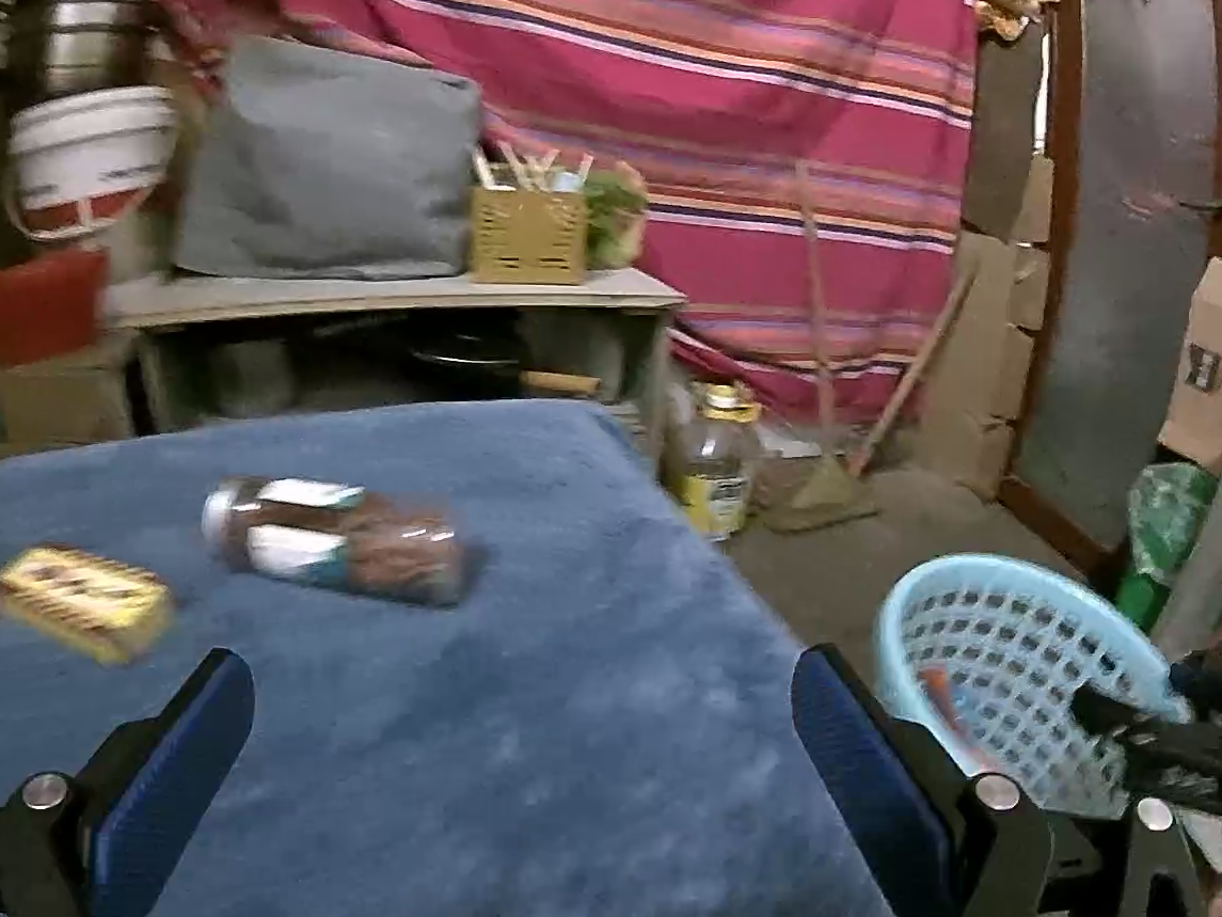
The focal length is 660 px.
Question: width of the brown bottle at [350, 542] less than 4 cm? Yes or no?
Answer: no

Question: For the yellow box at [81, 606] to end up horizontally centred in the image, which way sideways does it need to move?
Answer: right

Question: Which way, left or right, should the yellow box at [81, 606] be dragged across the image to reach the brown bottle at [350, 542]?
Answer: right

